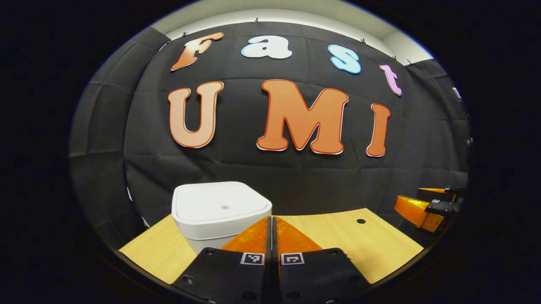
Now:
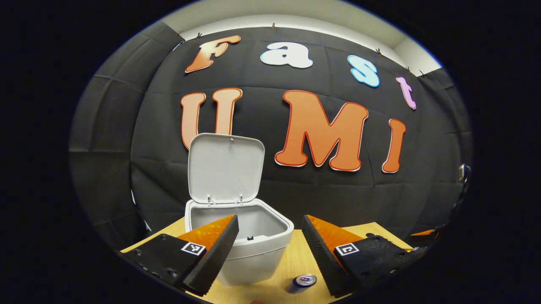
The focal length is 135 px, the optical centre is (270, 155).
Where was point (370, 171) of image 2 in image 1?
[354, 154]
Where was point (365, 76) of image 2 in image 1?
[346, 63]
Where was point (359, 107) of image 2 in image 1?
[339, 93]
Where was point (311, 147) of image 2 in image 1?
[291, 132]
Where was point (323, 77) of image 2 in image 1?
[302, 66]
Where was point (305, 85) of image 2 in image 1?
[284, 75]
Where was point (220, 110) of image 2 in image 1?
[204, 103]
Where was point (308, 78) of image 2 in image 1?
[287, 67]
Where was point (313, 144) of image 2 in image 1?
[293, 128]
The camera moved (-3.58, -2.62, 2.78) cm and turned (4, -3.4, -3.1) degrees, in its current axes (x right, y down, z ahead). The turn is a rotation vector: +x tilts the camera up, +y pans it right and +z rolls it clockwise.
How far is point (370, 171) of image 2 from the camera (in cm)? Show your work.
Match in image 1: (354, 154)
Lens distortion: too large to triangulate
Depth by eye ≈ 48.4 cm
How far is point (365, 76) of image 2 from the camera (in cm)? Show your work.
Match in image 1: (346, 63)
Lens distortion: too large to triangulate
Depth by eye ≈ 43.5 cm
